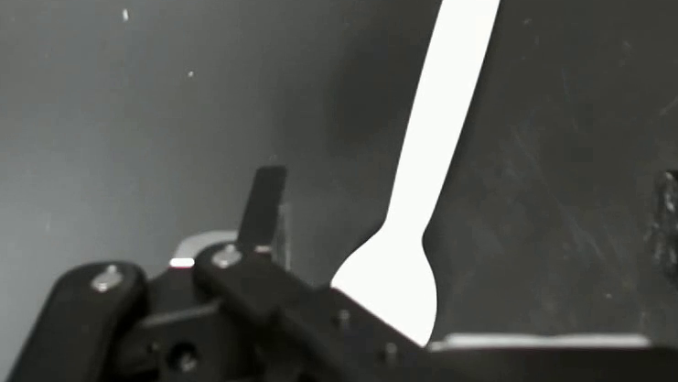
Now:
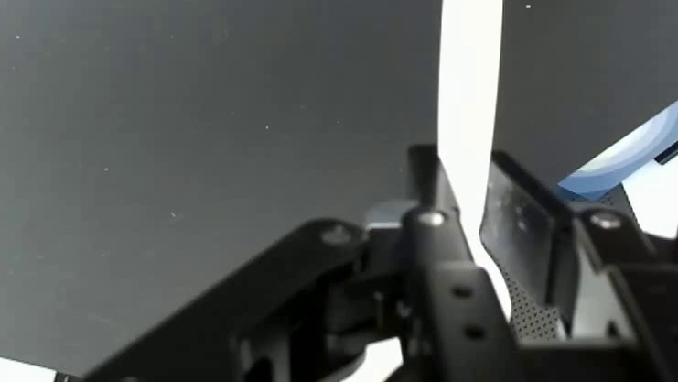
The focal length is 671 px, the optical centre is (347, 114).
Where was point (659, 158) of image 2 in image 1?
out of view
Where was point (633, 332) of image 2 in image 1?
on the gripper
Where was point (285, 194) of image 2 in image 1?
out of view
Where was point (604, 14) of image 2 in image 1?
out of view
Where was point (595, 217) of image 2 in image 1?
on the gripper
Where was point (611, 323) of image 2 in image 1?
on the gripper
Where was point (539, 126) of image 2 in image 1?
out of view
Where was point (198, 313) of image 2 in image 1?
on the gripper
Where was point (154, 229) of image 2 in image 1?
out of view
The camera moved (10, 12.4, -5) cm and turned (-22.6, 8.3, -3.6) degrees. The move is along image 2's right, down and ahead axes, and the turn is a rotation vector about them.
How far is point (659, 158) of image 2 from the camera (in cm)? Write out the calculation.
Match in image 1: out of view, so can't triangulate
Depth ≈ 91.0 cm
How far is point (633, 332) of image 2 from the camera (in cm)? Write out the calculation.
Match in image 1: it moves with the camera, so can't triangulate
Depth ≈ 9.0 cm
